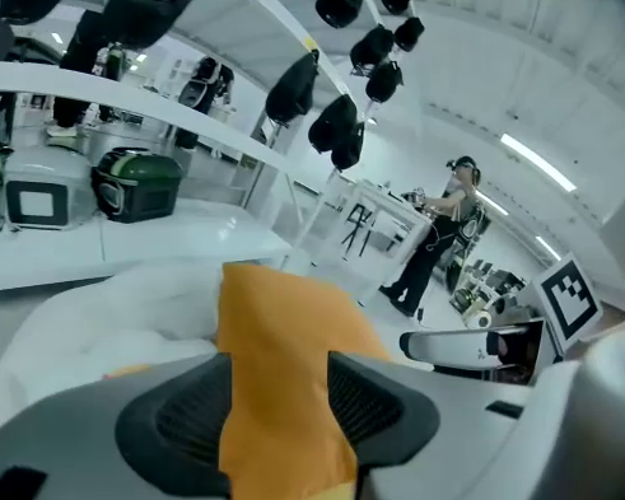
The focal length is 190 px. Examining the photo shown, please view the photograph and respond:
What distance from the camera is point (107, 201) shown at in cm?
48.0

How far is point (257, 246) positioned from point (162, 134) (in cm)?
310.6

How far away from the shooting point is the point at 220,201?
1249 mm

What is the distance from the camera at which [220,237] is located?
844 mm

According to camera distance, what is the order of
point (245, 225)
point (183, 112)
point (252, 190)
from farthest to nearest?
point (252, 190) → point (245, 225) → point (183, 112)

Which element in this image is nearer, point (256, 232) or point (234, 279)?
point (234, 279)

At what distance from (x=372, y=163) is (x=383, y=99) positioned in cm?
376.5

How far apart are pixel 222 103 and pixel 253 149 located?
303.9 cm

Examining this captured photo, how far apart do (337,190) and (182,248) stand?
4293mm

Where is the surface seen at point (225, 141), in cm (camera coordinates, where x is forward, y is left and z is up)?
(47.8, 23.8, 31.6)

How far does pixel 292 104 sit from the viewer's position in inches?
19.38

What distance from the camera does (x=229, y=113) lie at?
250.9 centimetres

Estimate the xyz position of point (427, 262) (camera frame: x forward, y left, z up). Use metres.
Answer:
(1.893, -1.183, -0.121)

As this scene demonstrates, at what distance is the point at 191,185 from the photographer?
1.013 m

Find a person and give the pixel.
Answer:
(437, 250)

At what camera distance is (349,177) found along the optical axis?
451.2 cm

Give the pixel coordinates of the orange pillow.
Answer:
(278, 351)

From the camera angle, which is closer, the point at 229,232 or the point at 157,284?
the point at 157,284

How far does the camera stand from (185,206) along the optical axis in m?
0.908
